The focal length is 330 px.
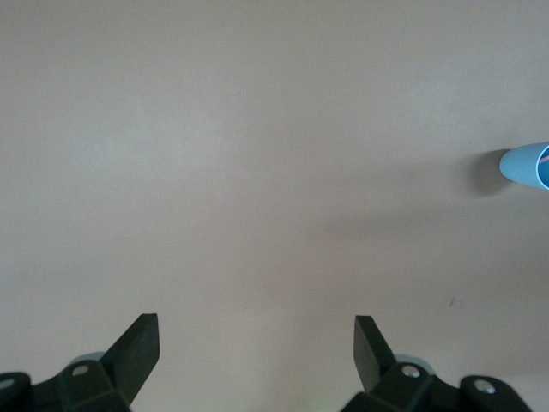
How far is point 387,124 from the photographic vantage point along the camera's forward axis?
22.98 inches

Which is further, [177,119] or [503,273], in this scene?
[503,273]

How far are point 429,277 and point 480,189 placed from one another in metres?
0.187

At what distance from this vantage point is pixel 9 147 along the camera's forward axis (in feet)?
1.940

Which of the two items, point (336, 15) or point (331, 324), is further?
point (331, 324)

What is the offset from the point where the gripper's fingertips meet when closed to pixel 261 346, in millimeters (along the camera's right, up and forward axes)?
(-21, -205, 485)

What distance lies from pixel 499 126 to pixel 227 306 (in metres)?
0.594

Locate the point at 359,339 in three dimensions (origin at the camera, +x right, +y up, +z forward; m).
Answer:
(0.035, -0.054, 0.139)

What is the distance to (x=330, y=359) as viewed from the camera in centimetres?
65.3

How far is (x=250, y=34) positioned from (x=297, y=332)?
1.800 ft

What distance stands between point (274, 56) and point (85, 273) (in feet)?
1.739

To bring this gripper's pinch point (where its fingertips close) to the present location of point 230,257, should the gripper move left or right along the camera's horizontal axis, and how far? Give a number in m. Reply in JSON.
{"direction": "left", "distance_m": 0.077}

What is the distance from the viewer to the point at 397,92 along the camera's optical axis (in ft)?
1.886

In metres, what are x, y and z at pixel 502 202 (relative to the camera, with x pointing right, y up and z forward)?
(0.413, 0.014, 0.605)

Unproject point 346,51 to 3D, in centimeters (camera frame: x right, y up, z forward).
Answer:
(11.8, 26.9, 56.5)

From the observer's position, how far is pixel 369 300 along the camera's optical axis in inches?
24.97

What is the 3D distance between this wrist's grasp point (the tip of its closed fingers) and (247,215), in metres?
0.450

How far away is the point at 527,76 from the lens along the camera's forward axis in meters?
0.570

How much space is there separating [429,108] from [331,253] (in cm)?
31.0

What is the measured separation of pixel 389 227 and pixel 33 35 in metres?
0.706

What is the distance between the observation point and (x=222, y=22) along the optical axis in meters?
0.559

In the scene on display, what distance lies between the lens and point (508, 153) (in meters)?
0.584

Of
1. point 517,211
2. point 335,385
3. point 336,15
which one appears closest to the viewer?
point 336,15

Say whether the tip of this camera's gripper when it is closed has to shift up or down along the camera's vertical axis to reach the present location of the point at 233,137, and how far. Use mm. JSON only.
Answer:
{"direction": "up", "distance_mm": 189}

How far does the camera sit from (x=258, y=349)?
65.1 cm

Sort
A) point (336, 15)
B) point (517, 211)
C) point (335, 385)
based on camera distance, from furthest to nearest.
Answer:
point (335, 385)
point (517, 211)
point (336, 15)

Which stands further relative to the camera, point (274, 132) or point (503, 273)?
point (503, 273)
